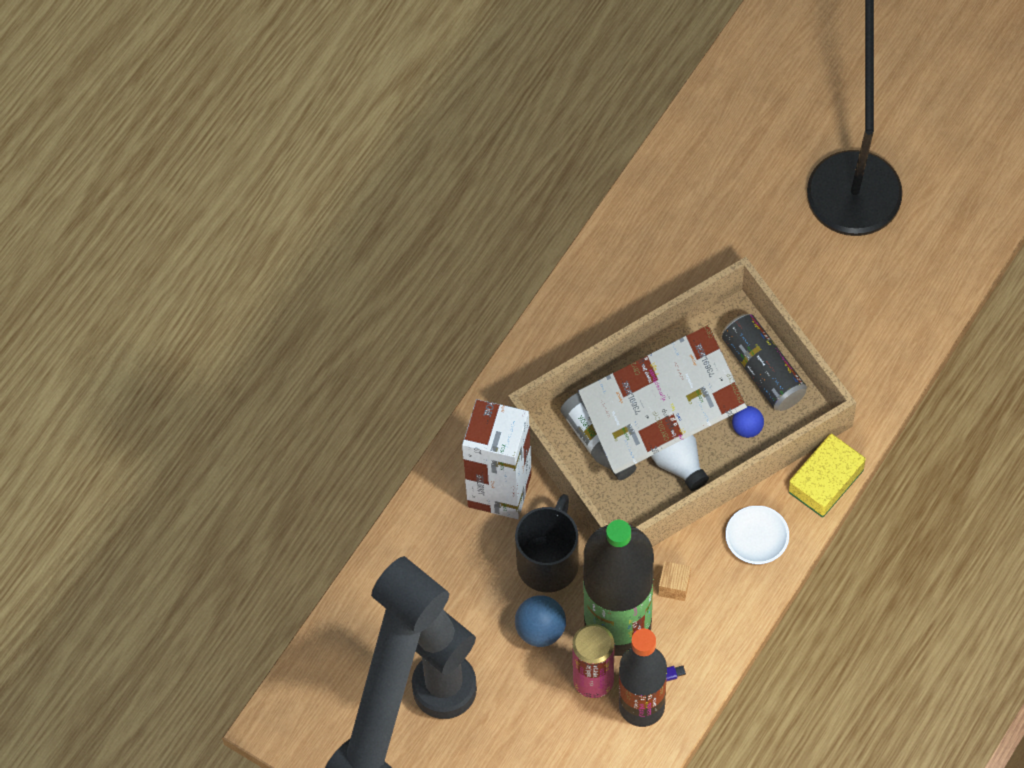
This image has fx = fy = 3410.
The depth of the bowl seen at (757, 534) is 4.50 meters.
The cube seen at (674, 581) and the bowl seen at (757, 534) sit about 0.14 meters from each other.
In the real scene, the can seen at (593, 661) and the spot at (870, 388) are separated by 0.59 meters, point to point.
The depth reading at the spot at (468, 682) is 4.39 meters.
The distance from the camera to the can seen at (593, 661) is 4.29 meters.
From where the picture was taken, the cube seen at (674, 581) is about 4.44 meters away.
